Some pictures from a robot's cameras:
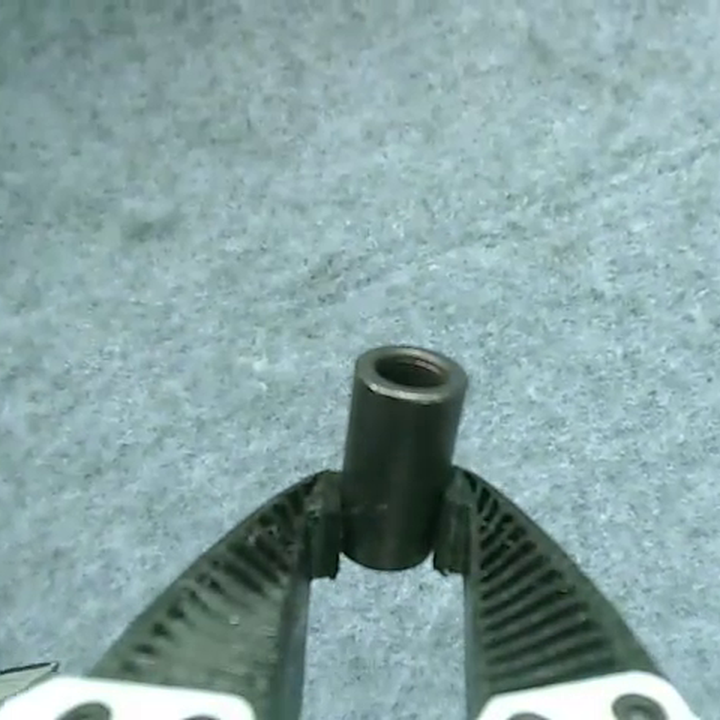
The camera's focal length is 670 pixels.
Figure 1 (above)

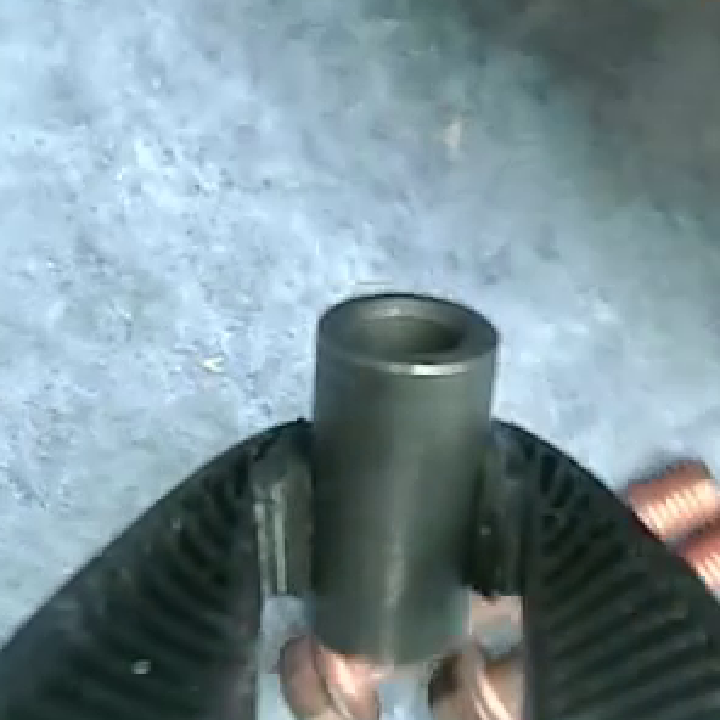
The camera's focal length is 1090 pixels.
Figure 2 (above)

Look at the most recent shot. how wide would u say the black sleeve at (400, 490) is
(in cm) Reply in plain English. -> To grasp the black sleeve at (400, 490), the gripper must open about 1.8 cm.
